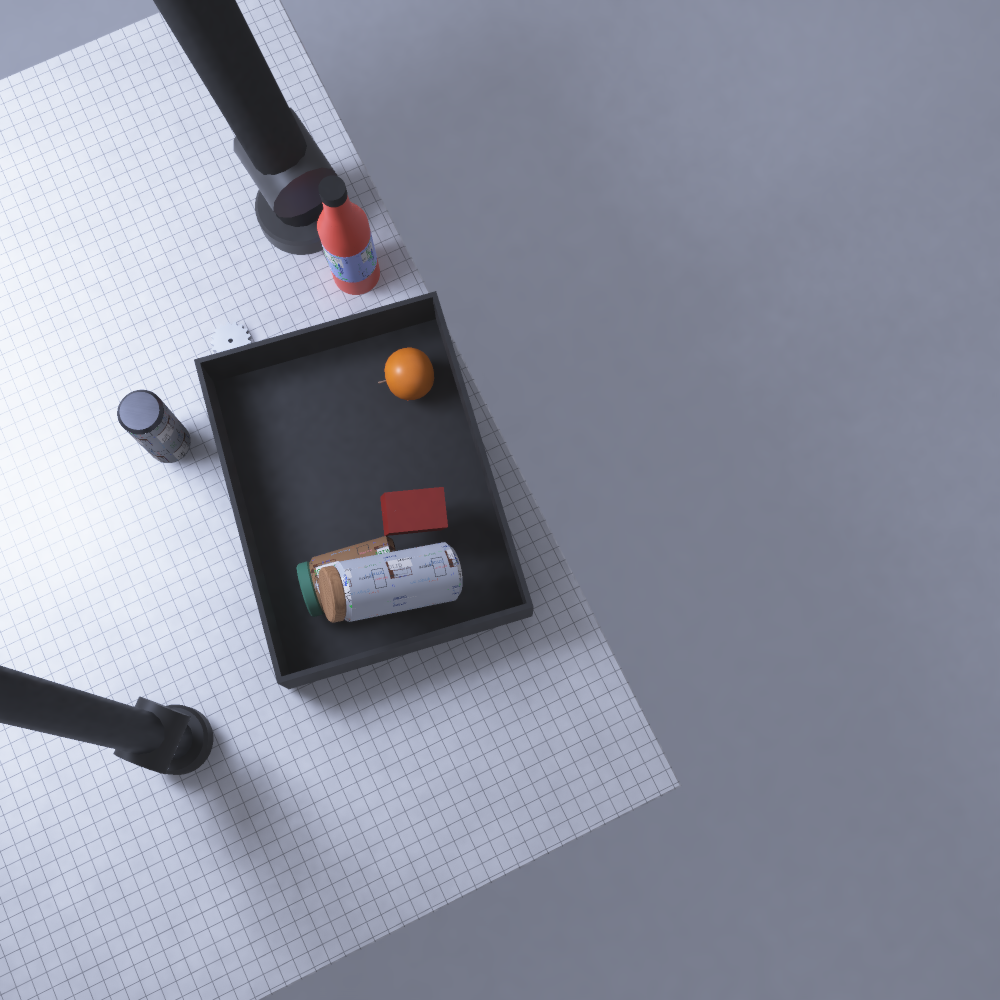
**Question:** Find the true width of the block.
**Answer:** 0.05 m

**Question:** Find the true width of the can.
**Answer:** 0.05 m

**Question:** Need the block's length.
**Answer:** 0.07 m

